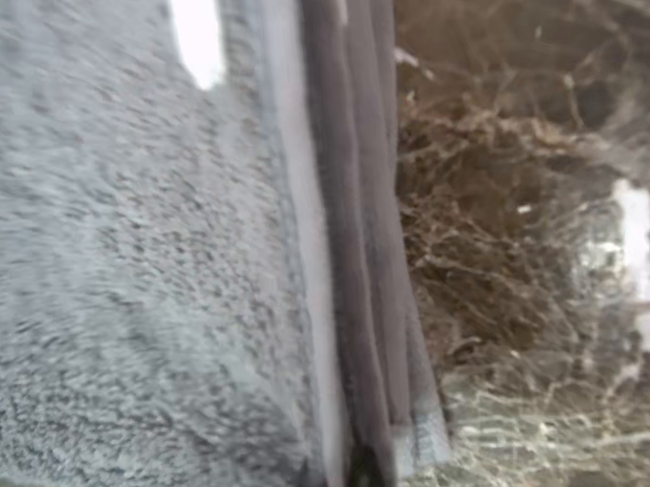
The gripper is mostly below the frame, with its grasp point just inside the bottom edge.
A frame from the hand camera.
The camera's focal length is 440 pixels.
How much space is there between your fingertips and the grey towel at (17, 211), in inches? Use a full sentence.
The gap from the gripper tips to the grey towel at (17, 211) is around 3.6in.
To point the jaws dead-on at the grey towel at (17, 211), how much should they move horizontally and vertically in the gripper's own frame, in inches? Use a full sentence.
The in-plane displacement from the gripper axis to the grey towel at (17, 211) amounts to 2.9in left and 1.8in up.
